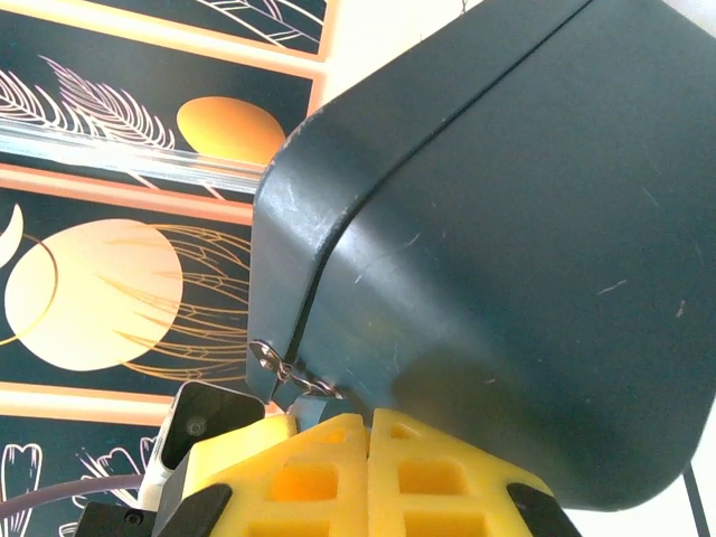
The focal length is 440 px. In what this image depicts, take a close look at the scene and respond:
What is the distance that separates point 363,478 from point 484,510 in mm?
18

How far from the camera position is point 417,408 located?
0.295 feet

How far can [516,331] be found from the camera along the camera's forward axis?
70 mm

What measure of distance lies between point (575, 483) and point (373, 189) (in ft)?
0.211

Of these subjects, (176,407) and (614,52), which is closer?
(614,52)

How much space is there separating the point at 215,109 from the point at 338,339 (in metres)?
0.691

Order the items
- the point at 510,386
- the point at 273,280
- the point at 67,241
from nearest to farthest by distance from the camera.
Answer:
1. the point at 510,386
2. the point at 273,280
3. the point at 67,241

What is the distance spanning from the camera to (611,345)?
73 mm

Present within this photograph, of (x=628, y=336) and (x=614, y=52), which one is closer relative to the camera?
(x=628, y=336)

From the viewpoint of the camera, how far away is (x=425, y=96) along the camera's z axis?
8.3 centimetres

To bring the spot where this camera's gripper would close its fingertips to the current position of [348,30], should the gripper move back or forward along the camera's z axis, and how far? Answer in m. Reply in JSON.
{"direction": "forward", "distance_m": 0.464}

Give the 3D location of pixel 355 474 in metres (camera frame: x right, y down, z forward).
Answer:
(0.000, 0.030, 0.066)

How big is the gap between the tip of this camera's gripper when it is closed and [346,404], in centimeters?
2.2

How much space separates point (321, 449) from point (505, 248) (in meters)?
0.046

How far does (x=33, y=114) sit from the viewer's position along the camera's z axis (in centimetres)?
71.3

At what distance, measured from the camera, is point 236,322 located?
716 mm

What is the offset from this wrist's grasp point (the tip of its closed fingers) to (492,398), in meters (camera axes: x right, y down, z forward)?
(0.021, -0.013, -0.018)

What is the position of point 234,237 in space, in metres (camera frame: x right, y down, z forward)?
(-0.217, -0.062, 0.777)

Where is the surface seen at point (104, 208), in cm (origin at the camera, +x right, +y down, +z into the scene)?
(-42.9, -11.0, 74.4)

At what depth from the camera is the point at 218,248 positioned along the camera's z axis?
762 millimetres

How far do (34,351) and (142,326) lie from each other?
0.147 metres

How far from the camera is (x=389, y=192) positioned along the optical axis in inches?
2.99

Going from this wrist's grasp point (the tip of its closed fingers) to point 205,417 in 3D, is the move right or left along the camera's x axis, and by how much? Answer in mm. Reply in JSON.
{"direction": "left", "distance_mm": 71}

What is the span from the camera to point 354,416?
0.086 m

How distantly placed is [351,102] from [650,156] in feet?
0.206

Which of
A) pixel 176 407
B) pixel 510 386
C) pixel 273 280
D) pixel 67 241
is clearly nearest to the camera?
pixel 510 386
